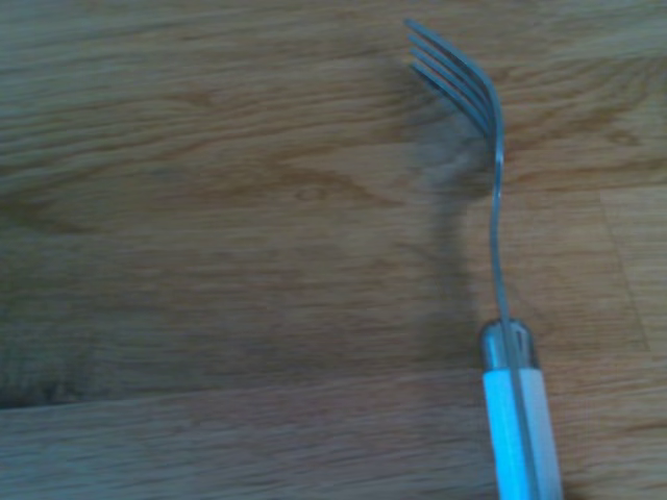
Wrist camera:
the spot at (195,356) distance to camera = 17.3cm
the fork at (496,240) distance to camera = 18.2cm
the spot at (261,469) distance to camera = 16.0cm
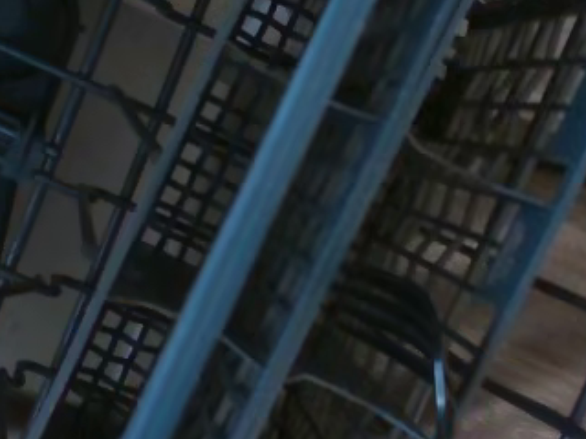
the cutlery basket at (273,379) distance to camera = 23.9cm
the spot at (227,300) distance to camera = 15.2cm
the spot at (513,361) distance to camera = 119.8cm
